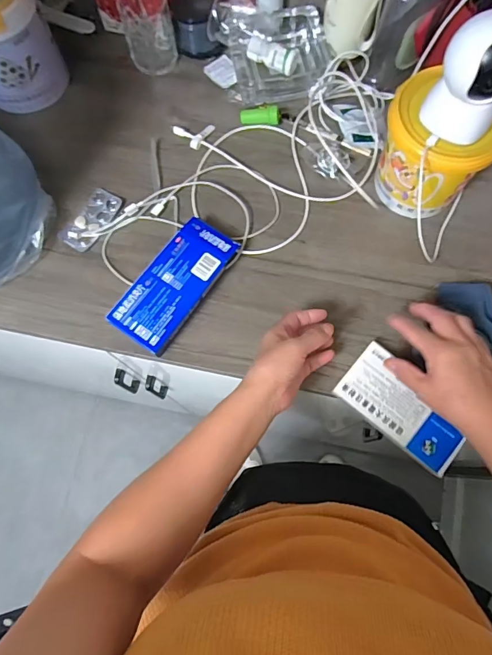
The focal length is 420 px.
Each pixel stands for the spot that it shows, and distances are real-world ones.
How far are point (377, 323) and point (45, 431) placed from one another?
1267mm

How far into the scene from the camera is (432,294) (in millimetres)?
535

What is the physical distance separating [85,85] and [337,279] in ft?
1.633

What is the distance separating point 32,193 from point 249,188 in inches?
11.09

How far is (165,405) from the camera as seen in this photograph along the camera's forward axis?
1270mm

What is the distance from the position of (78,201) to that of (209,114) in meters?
0.231

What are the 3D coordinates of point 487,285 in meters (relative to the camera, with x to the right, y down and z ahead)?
(0.313, -0.055, 0.540)

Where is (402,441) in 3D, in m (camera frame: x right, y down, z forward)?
(0.178, 0.129, 0.471)

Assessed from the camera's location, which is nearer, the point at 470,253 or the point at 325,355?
the point at 325,355

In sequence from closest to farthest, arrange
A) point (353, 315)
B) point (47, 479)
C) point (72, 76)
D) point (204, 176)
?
point (353, 315) < point (204, 176) < point (72, 76) < point (47, 479)

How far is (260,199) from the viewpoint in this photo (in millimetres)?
589

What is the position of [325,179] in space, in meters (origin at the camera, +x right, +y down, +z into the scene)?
(0.111, -0.205, 0.592)

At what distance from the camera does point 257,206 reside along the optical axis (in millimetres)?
586

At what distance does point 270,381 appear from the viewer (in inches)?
15.95

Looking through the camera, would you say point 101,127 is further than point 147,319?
Yes

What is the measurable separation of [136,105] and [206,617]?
2.187 feet

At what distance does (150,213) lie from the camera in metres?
0.584

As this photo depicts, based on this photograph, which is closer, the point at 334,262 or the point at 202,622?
the point at 202,622

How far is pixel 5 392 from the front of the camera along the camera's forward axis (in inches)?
58.79

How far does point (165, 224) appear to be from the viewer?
1.924 feet

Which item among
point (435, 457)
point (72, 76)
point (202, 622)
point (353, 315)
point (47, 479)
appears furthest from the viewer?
point (47, 479)

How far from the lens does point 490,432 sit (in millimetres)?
374

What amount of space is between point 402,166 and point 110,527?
487 mm
